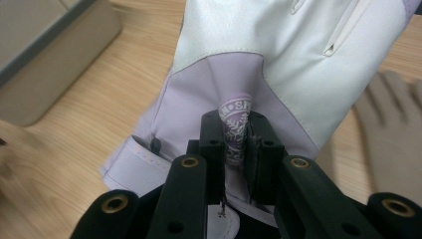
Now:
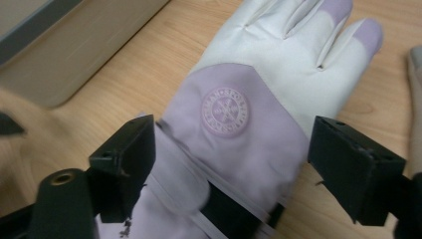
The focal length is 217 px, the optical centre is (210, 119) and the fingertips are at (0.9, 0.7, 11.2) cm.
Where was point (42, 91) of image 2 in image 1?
[18, 113]
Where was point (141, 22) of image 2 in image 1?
[94, 55]
